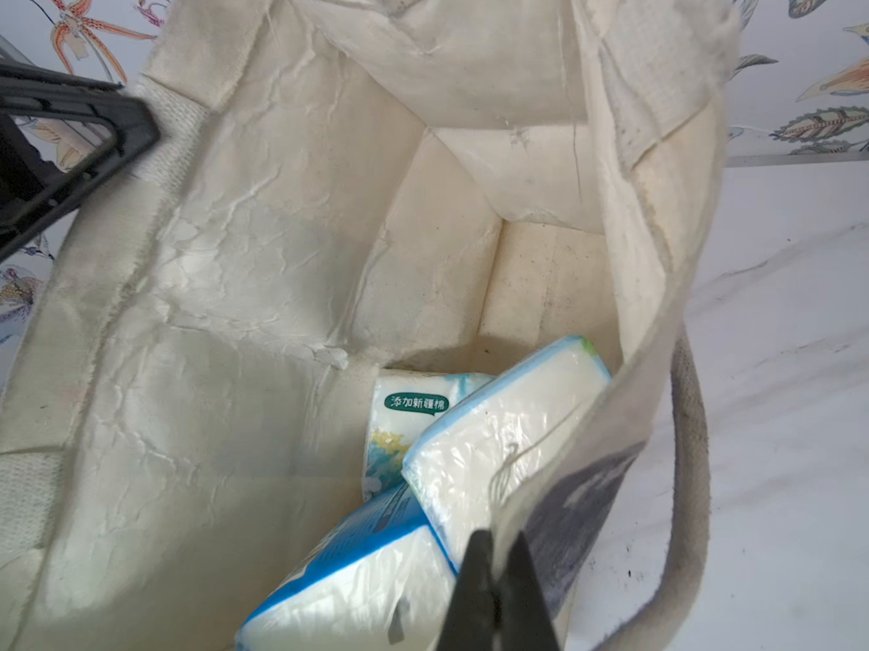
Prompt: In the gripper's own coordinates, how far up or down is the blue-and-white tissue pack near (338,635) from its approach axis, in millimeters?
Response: Shift 99 millimeters down.

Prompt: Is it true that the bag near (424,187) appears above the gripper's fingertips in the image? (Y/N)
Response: Y.

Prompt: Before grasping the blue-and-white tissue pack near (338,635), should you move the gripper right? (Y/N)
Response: N.

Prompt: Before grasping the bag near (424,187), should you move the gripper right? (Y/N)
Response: N.

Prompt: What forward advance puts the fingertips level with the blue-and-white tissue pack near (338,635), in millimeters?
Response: 39 millimeters forward.

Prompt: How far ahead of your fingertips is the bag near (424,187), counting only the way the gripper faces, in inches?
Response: That'd be 9.2 inches.

